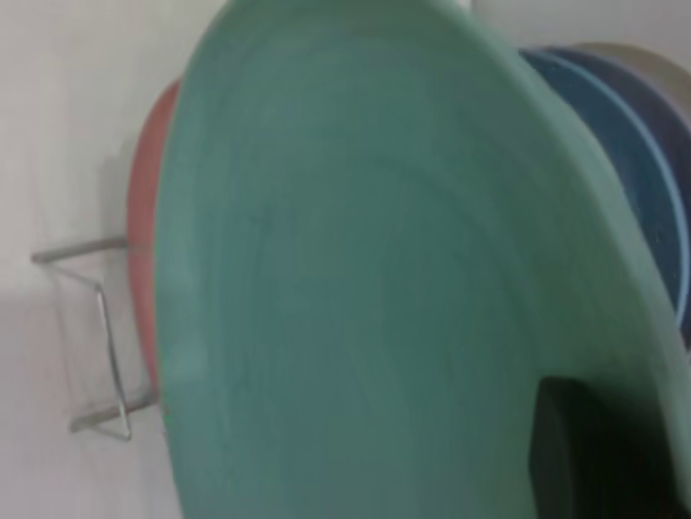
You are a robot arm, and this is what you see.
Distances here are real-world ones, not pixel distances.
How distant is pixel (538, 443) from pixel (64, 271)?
27.6 centimetres
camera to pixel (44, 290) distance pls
32.6 centimetres
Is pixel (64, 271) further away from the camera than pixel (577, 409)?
Yes
